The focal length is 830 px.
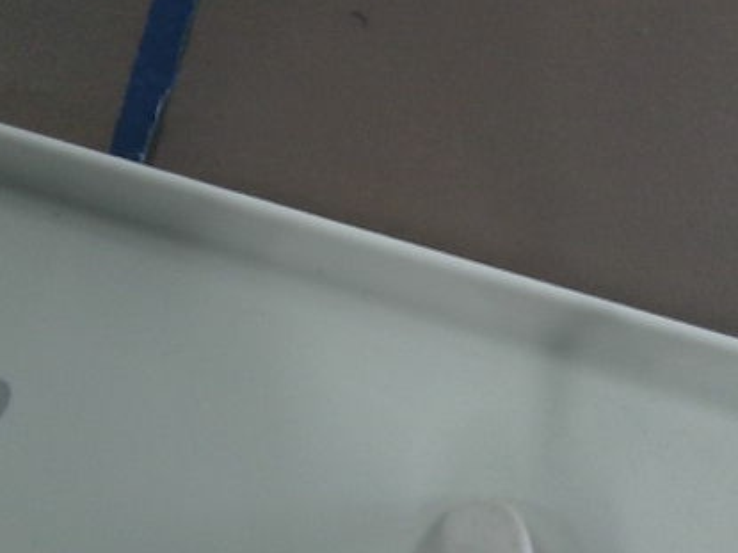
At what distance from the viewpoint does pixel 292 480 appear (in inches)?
6.43

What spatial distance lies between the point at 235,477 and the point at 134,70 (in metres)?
0.09

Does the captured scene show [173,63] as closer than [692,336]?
No

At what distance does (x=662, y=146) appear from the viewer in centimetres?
17.6

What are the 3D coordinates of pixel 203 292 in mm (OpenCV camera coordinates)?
(-34, 3, 172)

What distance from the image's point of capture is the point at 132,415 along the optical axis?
0.550 ft

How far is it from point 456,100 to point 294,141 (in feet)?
0.12

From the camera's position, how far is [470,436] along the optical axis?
0.16 meters

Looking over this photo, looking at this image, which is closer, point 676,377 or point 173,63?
point 676,377

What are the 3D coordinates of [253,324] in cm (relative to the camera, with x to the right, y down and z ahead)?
(-2.4, 1.0, 17.0)

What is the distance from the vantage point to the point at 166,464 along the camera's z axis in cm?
16.5

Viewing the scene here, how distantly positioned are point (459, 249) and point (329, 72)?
4.8 cm

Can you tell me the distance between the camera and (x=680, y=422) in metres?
0.16

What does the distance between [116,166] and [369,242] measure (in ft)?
0.18

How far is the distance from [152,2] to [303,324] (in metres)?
0.08

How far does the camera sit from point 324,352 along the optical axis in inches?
6.61

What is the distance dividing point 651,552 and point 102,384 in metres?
0.11

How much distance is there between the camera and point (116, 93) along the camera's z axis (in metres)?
0.18

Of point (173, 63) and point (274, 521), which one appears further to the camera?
point (173, 63)

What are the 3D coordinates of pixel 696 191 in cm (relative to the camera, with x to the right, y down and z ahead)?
(6.9, -1.8, 17.4)

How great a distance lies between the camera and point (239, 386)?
0.550ft
